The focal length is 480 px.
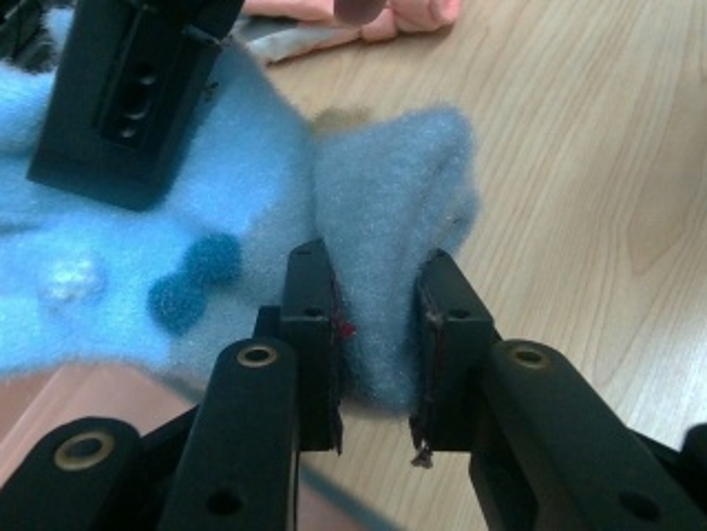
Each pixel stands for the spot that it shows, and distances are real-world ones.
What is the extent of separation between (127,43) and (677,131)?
0.925 feet

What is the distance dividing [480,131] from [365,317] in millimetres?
235

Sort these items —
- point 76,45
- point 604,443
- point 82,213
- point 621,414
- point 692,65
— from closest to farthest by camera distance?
point 604,443 → point 76,45 → point 82,213 → point 621,414 → point 692,65

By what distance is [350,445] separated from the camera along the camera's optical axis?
22.3cm

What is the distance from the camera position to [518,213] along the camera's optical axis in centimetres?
26.2

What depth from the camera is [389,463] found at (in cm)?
21.6

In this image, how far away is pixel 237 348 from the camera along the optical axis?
0.229 ft

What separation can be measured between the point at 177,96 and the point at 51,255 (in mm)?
46

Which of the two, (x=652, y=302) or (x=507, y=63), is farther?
(x=507, y=63)

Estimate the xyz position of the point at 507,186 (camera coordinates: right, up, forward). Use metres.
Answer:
(0.084, 0.043, 0.271)

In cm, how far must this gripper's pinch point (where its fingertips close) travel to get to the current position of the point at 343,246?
2.3

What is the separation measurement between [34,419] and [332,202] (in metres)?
0.257

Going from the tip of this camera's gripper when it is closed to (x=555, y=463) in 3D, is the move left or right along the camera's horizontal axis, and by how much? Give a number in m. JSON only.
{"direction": "right", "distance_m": 0.020}

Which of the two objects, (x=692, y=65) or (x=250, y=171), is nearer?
(x=250, y=171)

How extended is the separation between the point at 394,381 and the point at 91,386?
24.0cm

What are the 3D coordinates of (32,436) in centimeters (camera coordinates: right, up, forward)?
(-17.8, -9.5, 25.2)

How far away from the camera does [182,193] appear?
0.323 ft

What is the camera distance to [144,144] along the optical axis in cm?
8.5

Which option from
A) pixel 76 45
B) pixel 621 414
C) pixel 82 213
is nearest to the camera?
pixel 76 45

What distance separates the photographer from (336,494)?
21.2cm

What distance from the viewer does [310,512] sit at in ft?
0.688

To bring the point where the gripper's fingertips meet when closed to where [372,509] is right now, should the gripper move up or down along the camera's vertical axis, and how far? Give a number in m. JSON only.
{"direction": "down", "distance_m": 0.099}

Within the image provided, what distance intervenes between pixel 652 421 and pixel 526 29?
248 millimetres

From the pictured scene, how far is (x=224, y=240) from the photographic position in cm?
9.3

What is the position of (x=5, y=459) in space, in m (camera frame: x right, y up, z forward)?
(-0.191, -0.107, 0.249)

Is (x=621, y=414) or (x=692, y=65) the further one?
(x=692, y=65)

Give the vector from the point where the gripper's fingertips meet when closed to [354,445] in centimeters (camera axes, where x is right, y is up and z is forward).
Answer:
(-0.1, -7.6, 10.9)
